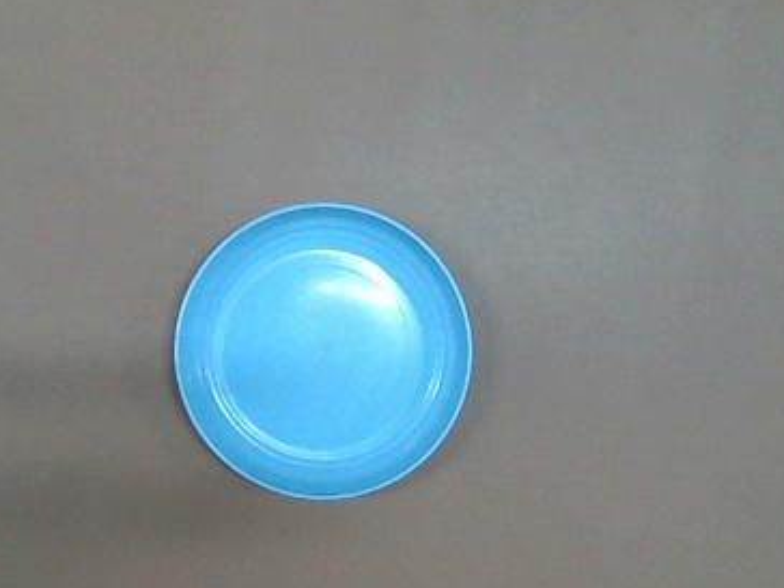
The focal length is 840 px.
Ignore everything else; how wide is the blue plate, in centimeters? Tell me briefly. roughly 20 cm
